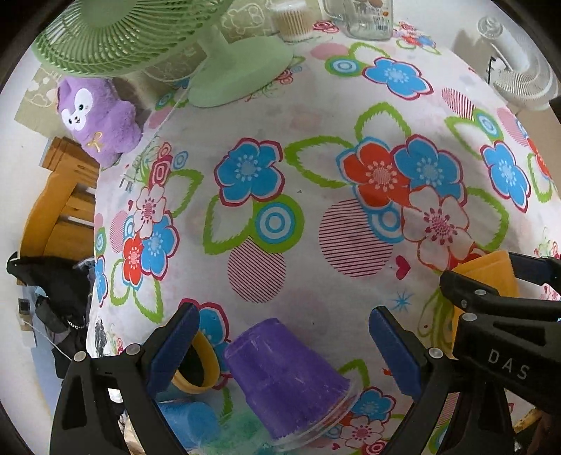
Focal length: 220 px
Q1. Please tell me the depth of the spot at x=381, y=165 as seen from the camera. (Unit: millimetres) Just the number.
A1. 171

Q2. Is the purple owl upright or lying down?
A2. The purple owl is upright.

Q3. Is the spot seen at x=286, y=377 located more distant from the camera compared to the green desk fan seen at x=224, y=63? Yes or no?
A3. no

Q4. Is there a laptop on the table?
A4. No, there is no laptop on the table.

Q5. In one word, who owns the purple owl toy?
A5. Unknown

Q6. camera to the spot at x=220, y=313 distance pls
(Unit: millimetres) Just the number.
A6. 190

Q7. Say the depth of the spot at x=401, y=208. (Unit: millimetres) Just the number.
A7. 160

